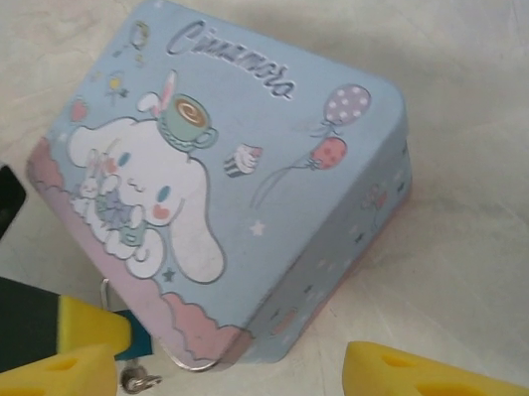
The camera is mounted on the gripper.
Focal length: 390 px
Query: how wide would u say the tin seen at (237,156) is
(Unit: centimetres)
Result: Approx. 12.7 cm
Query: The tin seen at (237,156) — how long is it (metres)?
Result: Approx. 0.181 m
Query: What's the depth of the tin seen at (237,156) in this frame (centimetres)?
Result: Approx. 15.8 cm
